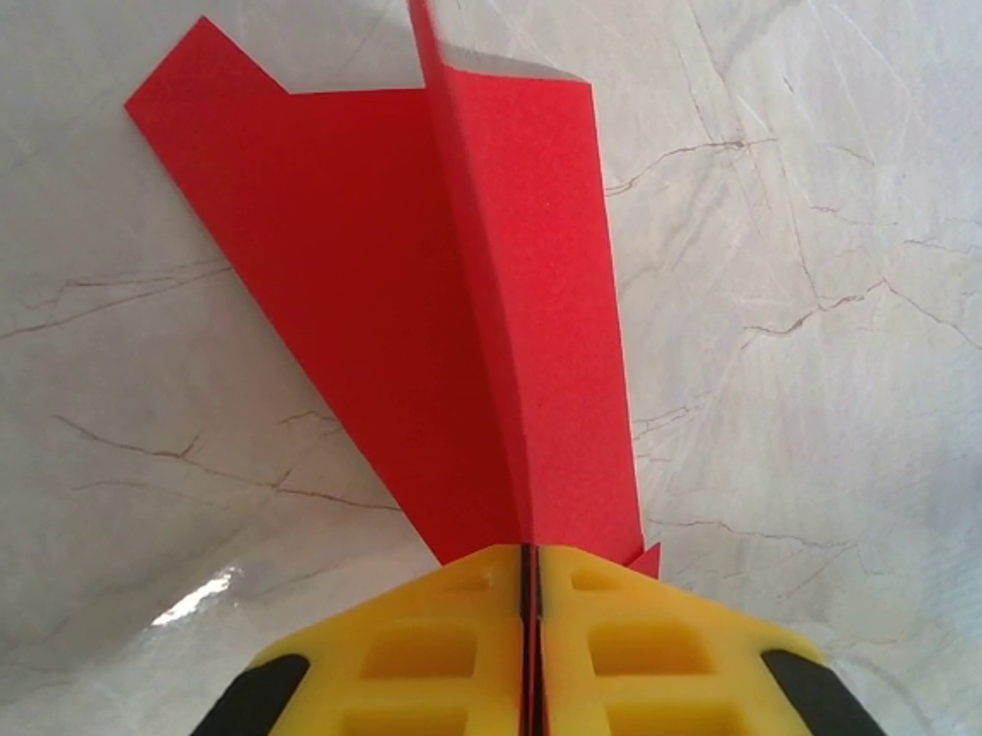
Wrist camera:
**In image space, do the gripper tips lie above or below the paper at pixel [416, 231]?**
The gripper tips appear below the paper at pixel [416, 231] in the shot.

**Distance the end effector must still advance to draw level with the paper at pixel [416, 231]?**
The along-axis distance from the fingertips to the paper works out to 3.7 centimeters.

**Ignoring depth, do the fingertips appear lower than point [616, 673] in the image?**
No.

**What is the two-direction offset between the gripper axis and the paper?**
The in-plane displacement between the gripper axis and the paper amounts to 1.8 centimeters to the left and 3.8 centimeters up.

